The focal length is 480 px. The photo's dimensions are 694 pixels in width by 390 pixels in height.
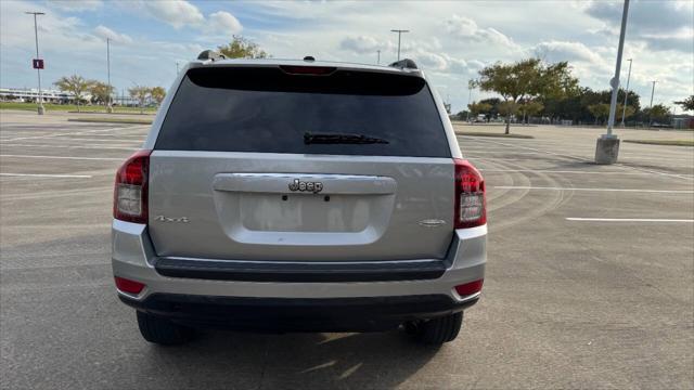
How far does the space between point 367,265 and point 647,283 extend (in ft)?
12.8

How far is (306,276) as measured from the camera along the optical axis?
2.44 meters

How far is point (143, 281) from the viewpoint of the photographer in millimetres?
2506

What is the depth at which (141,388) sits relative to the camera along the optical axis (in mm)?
2830

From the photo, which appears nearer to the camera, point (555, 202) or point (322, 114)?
point (322, 114)

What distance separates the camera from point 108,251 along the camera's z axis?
5.38m

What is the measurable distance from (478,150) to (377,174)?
20601 mm

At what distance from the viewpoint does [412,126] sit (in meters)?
2.68

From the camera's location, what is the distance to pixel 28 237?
587cm

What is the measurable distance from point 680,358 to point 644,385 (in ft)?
2.01

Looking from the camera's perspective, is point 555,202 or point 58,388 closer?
point 58,388

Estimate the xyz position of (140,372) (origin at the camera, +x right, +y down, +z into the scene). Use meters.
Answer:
(-1.28, 1.10, 3.01)

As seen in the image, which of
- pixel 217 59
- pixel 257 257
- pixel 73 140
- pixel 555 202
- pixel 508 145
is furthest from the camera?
pixel 508 145

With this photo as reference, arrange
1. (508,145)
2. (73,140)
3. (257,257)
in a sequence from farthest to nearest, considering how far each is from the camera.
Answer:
(508,145) > (73,140) > (257,257)

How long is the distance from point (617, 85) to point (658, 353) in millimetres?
16684

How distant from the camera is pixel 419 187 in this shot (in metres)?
2.54

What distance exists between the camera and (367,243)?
2512 millimetres

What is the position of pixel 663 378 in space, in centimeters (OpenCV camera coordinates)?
(203, 118, 311)

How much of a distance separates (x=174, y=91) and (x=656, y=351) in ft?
12.1

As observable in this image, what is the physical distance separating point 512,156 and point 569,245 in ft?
45.1

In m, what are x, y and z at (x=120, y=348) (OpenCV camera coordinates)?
(-1.54, 1.04, 3.29)

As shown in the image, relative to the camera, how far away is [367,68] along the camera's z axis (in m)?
2.74

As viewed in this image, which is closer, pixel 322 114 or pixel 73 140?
pixel 322 114
